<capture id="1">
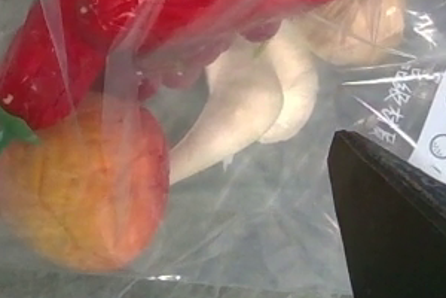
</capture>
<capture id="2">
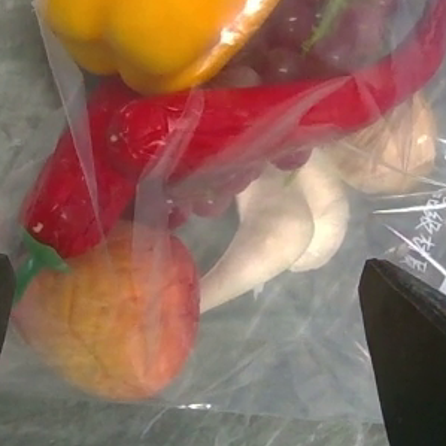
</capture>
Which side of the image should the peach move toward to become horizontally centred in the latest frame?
right
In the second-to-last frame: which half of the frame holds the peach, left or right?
left
